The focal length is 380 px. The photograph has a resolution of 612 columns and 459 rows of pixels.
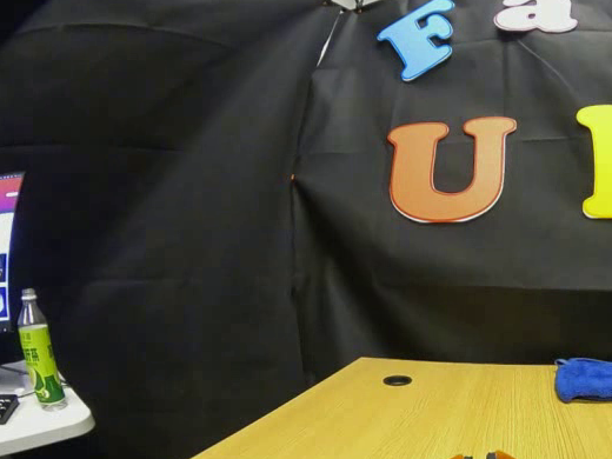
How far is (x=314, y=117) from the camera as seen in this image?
1.07 m

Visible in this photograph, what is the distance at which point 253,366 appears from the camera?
0.89 metres

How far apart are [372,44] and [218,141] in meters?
0.56

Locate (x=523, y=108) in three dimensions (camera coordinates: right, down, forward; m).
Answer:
(0.457, -0.344, 0.733)

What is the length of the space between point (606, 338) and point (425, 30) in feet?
3.48

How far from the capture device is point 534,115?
27.91 inches

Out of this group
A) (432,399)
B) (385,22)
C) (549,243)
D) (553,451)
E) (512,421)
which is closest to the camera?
(553,451)

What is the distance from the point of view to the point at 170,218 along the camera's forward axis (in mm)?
857

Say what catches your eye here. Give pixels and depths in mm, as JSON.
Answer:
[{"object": "desk", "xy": [344, 448], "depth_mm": 376}]

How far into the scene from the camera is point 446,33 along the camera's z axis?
907mm

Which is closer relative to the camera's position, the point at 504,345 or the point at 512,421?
the point at 512,421

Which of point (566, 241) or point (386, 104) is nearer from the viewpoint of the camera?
point (566, 241)

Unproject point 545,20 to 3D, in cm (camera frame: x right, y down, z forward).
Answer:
(51.4, -68.4, 72.4)

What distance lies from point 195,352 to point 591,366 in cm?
84.8

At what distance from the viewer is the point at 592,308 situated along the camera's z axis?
1.785 feet

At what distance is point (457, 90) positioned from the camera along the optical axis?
85.3 centimetres

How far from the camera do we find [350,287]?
36.20 inches

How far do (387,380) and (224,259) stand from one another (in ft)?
1.65
